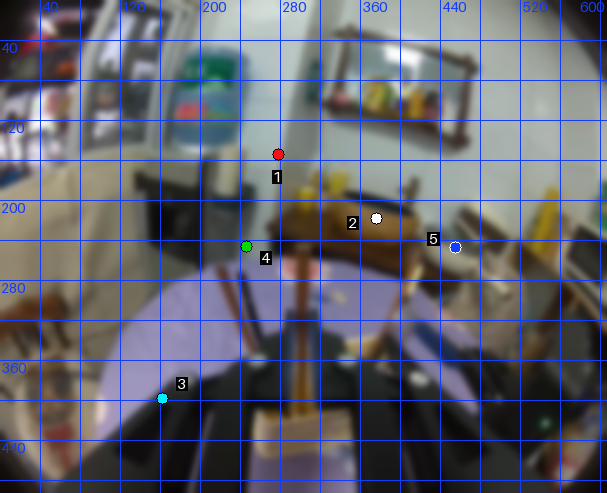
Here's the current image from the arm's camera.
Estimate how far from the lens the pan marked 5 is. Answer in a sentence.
The distance between the camera and the pan marked 5 comes out to 699 mm.
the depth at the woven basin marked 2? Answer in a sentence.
Along the camera's viewing axis, the woven basin marked 2 is 790 mm out.
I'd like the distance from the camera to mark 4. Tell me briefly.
The scene depth at mark 4 is 1059 mm.
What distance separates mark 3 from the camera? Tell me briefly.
Looking through the camera, mark 3 is about 53 mm away.
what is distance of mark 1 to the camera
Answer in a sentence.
From the look of it, mark 1 is 846 mm from the camera.
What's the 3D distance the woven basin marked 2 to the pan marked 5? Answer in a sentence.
The direct distance between the woven basin marked 2 and the pan marked 5 works out to 314 mm.
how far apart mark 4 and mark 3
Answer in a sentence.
Mark 3 lies at a distance from mark 4 of about 1033 mm.
